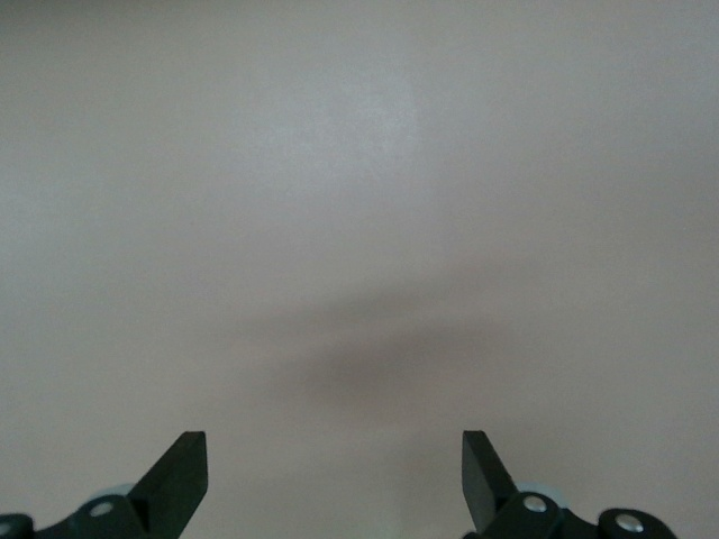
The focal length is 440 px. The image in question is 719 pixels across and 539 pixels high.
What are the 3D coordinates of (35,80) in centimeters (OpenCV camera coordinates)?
(-41.3, -24.5, 54.5)

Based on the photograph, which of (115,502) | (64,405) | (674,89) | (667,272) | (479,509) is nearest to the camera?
(115,502)

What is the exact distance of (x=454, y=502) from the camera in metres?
0.642

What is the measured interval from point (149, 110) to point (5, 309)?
1.127 feet

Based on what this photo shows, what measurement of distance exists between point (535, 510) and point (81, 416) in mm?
703

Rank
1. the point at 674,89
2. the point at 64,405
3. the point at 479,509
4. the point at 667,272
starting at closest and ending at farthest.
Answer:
the point at 479,509 < the point at 674,89 < the point at 667,272 < the point at 64,405

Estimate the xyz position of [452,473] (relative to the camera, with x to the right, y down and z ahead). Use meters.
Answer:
(0.130, 0.291, 0.634)

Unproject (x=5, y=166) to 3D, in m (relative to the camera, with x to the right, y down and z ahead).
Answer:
(-0.466, -0.140, 0.563)

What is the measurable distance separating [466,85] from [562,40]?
0.127 meters

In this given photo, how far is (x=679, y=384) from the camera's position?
0.607m

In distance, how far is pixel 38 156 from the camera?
560 millimetres

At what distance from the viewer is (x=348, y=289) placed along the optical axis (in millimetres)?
588

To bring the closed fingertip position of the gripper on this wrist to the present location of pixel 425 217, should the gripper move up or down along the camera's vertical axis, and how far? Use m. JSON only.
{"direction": "up", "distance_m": 0.137}

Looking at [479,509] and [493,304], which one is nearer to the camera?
[479,509]

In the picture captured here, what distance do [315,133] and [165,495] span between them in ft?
1.627

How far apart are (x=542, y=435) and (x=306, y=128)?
536 mm

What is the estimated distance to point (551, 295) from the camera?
58.7 cm

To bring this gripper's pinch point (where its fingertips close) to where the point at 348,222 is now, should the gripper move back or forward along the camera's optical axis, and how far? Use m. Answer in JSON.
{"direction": "forward", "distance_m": 0.408}

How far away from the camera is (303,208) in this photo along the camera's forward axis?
0.570 m

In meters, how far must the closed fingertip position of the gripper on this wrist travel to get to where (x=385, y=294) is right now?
0.428

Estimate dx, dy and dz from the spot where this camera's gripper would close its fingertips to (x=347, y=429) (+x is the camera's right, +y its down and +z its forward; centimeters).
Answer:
(-1.2, 16.0, 45.9)

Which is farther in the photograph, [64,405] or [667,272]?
[64,405]

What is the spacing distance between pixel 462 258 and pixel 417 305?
8.7cm

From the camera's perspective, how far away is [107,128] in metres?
0.554

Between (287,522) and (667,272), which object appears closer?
(667,272)

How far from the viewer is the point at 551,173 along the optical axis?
560mm

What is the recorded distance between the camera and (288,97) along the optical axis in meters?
0.546
